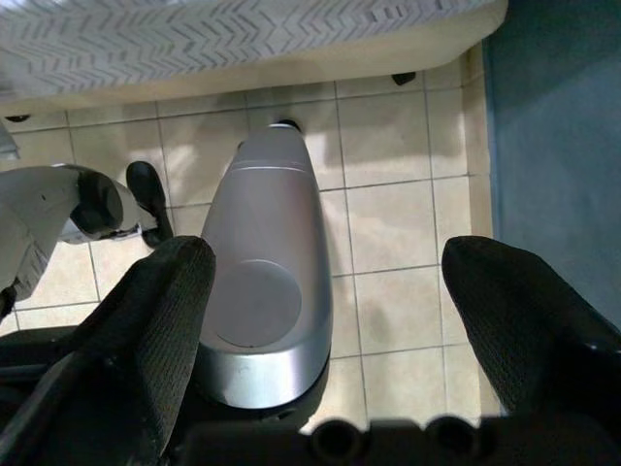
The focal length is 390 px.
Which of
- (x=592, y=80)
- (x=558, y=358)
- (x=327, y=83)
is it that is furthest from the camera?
(x=327, y=83)

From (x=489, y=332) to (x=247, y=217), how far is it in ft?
0.566

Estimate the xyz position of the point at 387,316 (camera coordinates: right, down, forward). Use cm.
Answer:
(15.4, 17.7, 78.8)

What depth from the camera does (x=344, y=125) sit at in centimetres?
72.1

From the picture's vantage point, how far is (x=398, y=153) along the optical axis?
2.402 feet

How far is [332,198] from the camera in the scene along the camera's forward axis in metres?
0.745

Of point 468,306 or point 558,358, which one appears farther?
point 468,306

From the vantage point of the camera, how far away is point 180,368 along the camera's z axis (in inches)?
3.04

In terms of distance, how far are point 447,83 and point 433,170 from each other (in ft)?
0.523

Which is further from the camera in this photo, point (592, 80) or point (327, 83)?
point (327, 83)

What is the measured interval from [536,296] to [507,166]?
2.184 ft

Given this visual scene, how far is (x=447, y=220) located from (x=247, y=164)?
56.4cm

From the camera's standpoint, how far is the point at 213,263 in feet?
0.354

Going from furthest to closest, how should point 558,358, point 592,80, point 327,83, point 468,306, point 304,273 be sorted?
1. point 327,83
2. point 592,80
3. point 304,273
4. point 468,306
5. point 558,358

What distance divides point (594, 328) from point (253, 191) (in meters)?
0.216

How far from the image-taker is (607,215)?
0.479 m

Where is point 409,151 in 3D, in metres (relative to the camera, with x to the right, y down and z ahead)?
(0.185, -0.145, 0.732)

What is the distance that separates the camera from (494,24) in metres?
0.562

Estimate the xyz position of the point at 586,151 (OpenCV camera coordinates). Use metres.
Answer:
(0.352, -0.099, 0.498)

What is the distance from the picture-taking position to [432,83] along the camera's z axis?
0.712 m

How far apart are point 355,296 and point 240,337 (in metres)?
0.622

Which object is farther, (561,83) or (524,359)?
(561,83)

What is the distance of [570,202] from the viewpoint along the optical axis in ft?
1.769
